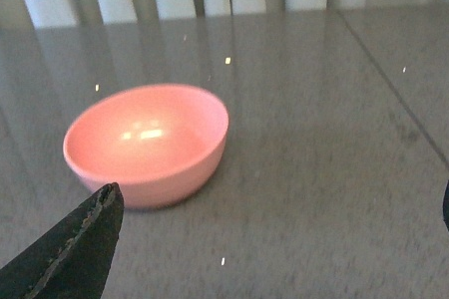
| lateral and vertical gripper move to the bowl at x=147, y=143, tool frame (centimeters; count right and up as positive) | (-10, -16) |
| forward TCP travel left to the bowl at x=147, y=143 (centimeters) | 24 |
